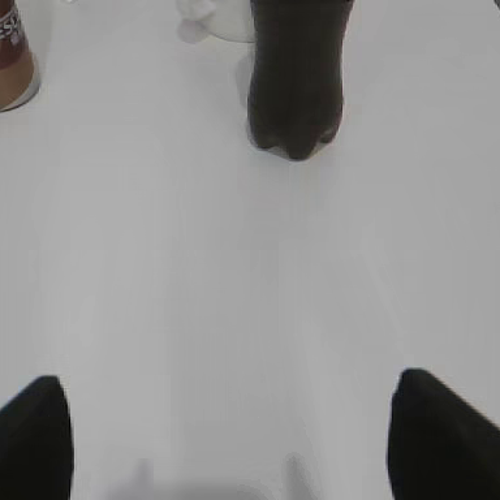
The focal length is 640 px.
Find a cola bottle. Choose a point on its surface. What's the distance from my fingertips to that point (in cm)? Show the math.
Where the fingertips would meet: at (233, 422), depth ≈ 12.1 cm
Cola bottle: at (296, 94), depth ≈ 37.3 cm
Ahead = object depth - fingertip depth = 37.3 - 12.1 = 25.2 cm
Right of the fingertips ≈ 3.4 cm
Down from the fingertips ≈ -13.9 cm
Distance = √(ahead² + right² + down²) = √(25.2² + 3.4² + (-13.9)²) = 29.0 cm
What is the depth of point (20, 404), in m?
0.105
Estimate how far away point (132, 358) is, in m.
0.327
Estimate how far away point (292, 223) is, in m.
0.380
